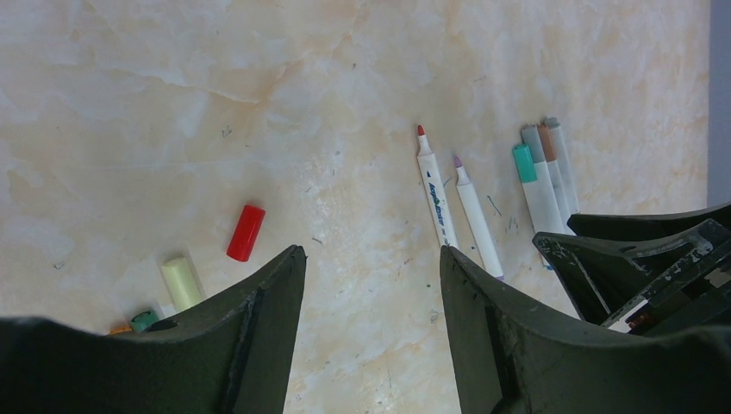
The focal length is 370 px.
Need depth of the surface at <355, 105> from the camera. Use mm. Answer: 233 millimetres from the camera.
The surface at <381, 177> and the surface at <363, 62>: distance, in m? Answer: They're about 0.073 metres apart.
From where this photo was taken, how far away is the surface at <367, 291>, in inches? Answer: The depth is 10.1 inches.
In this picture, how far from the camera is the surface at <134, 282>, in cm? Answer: Roughly 18.9 centimetres from the viewpoint.
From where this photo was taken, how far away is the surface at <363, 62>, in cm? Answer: Roughly 23.2 centimetres.
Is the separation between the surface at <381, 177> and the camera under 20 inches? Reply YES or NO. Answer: YES
